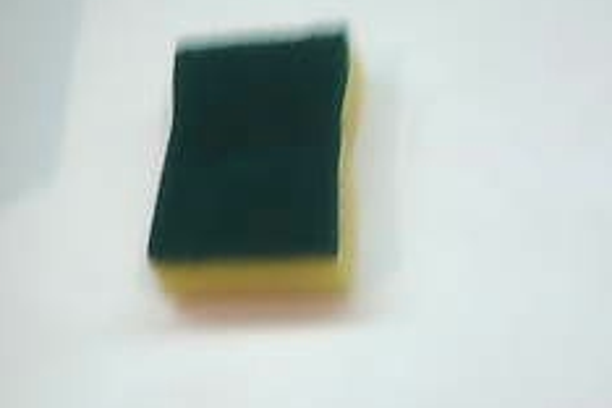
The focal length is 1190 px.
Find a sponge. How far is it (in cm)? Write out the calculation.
Location: (255, 197)
Edge pixels: (164, 160), (347, 163)
Size in pixels = √((347 - 164)² + (163 - 160)²) = 183 px
Real size ≈ 6.9 cm
Depth = focal length × real size / size in pixels = 1190 × 6.9 / 183 = 44.9 cm
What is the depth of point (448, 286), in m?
0.416
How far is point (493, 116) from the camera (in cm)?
44.6
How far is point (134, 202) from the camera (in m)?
0.479
